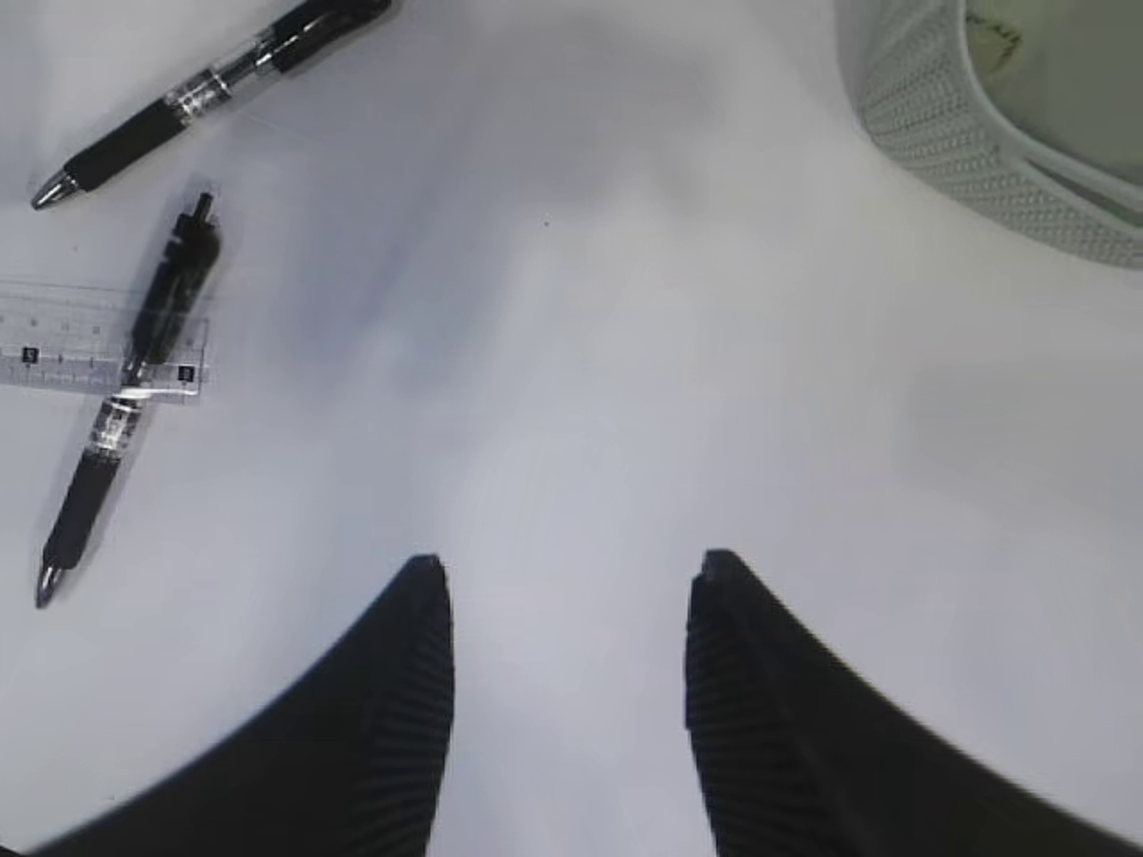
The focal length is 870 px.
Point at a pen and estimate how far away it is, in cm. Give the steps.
Position in the image: (191, 249)
Edges: (36, 597), (210, 211)
Span in pixels = sqrt((210 - 36)**2 + (597 - 211)**2) = 423 px
True span ~ 14.1 cm
Distance = focal length * true span / span in pixels = 870 * 14.1 / 423 = 29.0 cm
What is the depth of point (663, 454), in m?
0.321
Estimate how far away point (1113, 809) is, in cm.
35.0
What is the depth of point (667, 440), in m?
0.321
